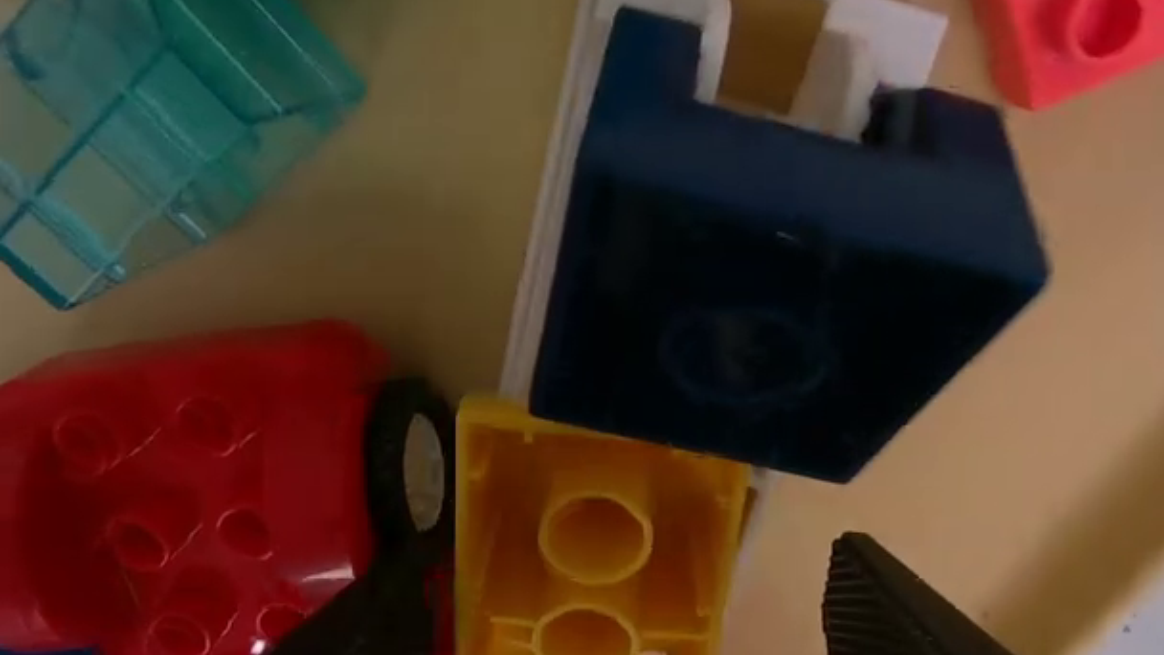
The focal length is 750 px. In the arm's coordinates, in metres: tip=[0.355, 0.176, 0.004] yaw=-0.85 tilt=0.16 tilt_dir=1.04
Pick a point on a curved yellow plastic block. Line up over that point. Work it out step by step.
Curved yellow plastic block: pixel (594, 537)
Spot straight below the gripper: (632, 581)
Offset right in the picture ~ -0.005 m
Offset up in the picture ~ 0.010 m
Picture right, in the arm's axes = (cos(yaw), sin(yaw)) = (cos(-0.85), sin(-0.85)) = (0.660, -0.751)
Picture up, in the arm's axes = (-sin(yaw), cos(yaw)) = (0.751, 0.660)
Move = offset right * picture right + offset up * picture up = -0.005 * (0.660, -0.751) + 0.010 * (0.751, 0.660) = (0.004, 0.010) m
Goal = tip + move = (0.355, 0.176) + (0.004, 0.010) = (0.359, 0.186) m
Length of the move = sqrt(0.004**2 + 0.010**2) = 0.011 m
Lined up before the move (within 0.02 m)? 0.011 < 0.02, so yes
